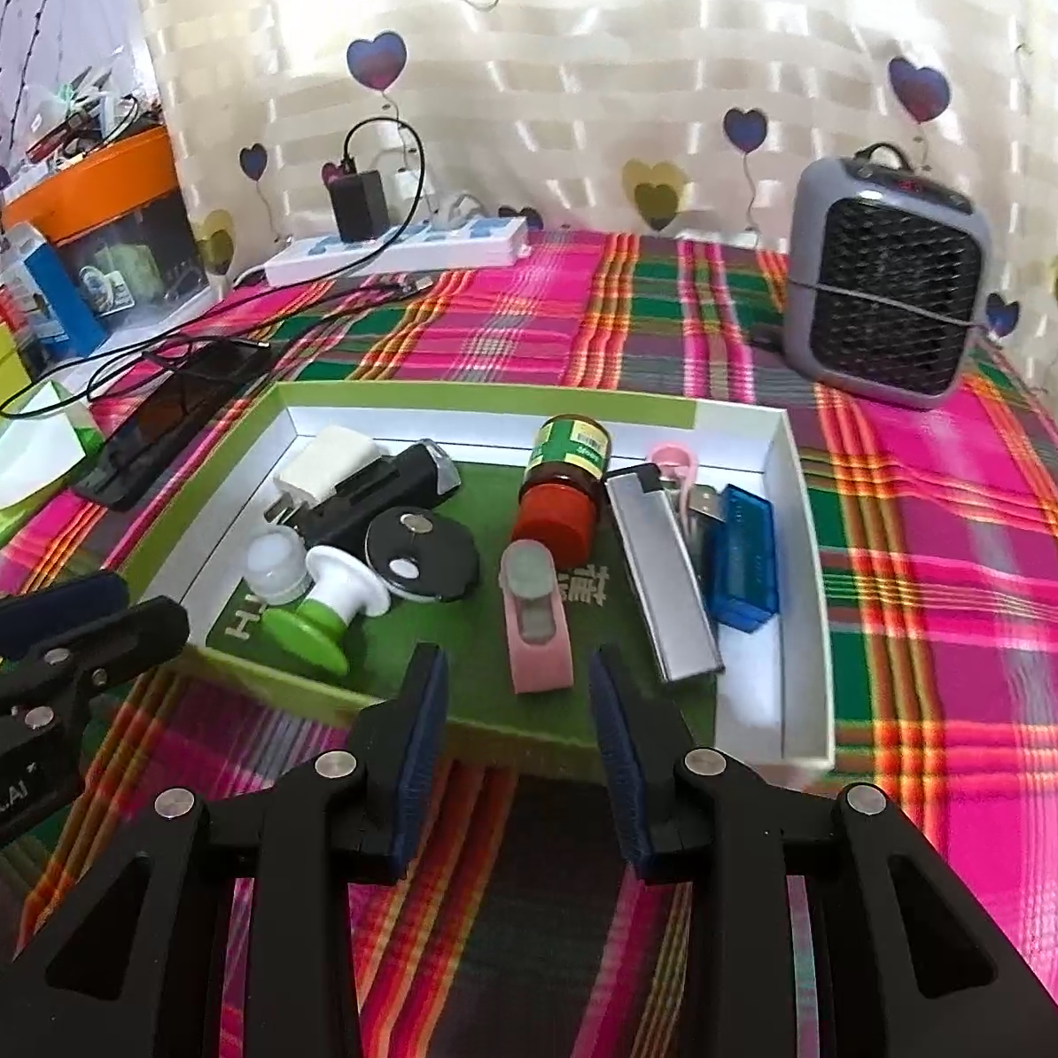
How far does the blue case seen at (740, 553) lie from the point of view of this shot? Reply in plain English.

Depth: 173 millimetres.

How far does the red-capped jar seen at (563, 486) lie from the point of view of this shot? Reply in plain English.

Depth: 186 millimetres.

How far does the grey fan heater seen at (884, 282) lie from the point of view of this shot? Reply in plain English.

Depth: 209 millimetres.

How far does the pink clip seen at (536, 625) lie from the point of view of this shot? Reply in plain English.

Depth: 159 millimetres.

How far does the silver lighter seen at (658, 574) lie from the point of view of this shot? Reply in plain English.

Depth: 170 millimetres.

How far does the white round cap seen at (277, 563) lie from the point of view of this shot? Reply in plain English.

Depth: 189 millimetres.

